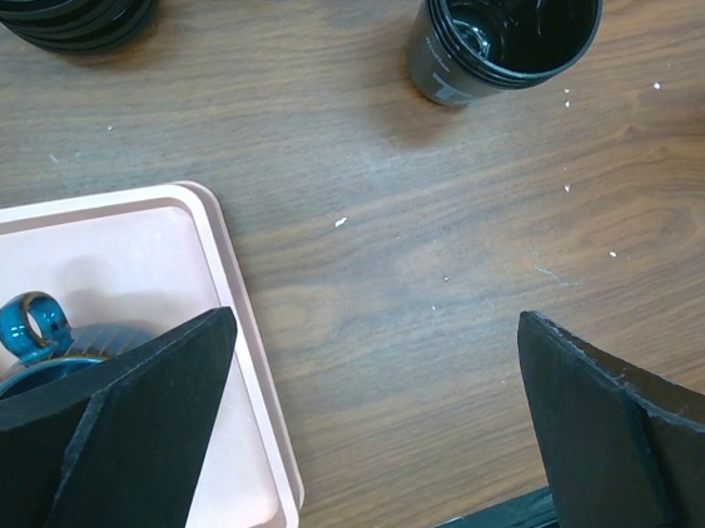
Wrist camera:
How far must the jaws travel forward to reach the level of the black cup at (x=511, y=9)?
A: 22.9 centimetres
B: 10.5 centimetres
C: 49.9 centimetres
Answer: A
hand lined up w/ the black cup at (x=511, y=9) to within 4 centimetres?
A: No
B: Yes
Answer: A
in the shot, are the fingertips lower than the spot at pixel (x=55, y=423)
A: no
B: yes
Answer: A
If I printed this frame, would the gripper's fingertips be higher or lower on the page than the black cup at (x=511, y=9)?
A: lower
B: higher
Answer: A
